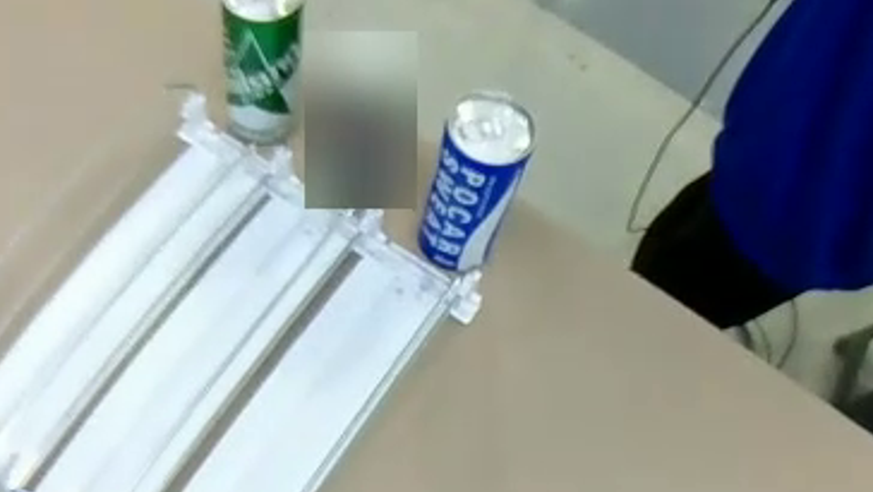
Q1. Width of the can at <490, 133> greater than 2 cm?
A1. yes

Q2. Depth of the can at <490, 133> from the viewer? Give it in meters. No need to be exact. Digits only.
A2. 0.48

